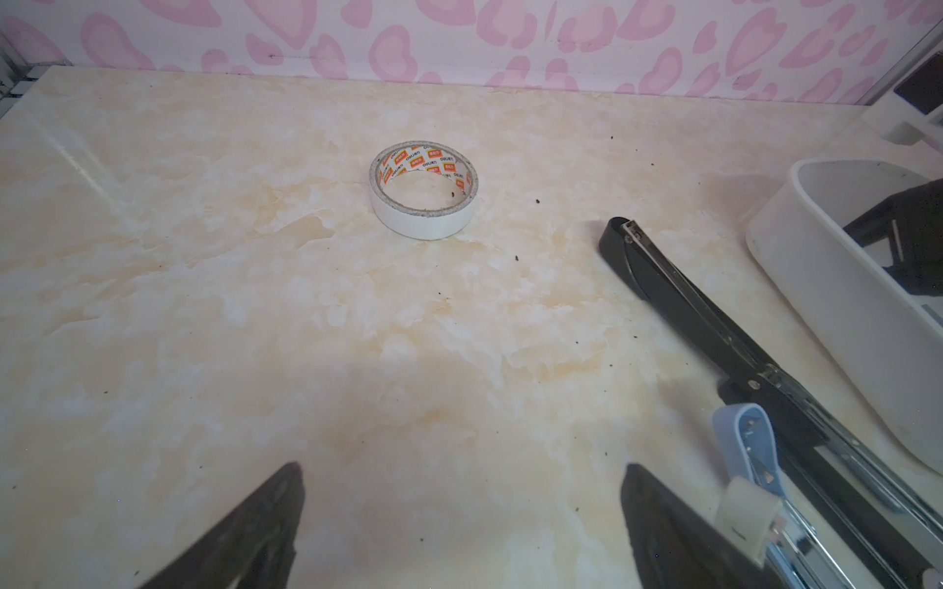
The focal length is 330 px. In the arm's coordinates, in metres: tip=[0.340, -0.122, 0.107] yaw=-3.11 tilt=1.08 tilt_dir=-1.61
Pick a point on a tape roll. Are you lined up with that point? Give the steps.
Tape roll: pixel (410, 156)
Going straight down, the gripper lands at: (433, 511)
Error right in the image ≈ -0.031 m
Error up in the image ≈ 0.258 m
Image right, in the arm's axes = (cos(yaw), sin(yaw)) = (cos(-3.11), sin(-3.11)) = (-1.000, -0.032)
Image up, in the arm's axes = (-sin(yaw), cos(yaw)) = (0.032, -1.000)
Move = error right * image right + error up * image up = -0.031 * (-1.000, -0.032) + 0.258 * (0.032, -1.000) = (0.039, -0.257) m
New position = tip + move = (0.340, -0.122) + (0.039, -0.257) = (0.379, -0.379) m
Length of the move = sqrt(0.039^2 + (-0.257)^2) = 0.260 m
Lined up (within 0.02 m)? 0.260 >= 0.02, so no
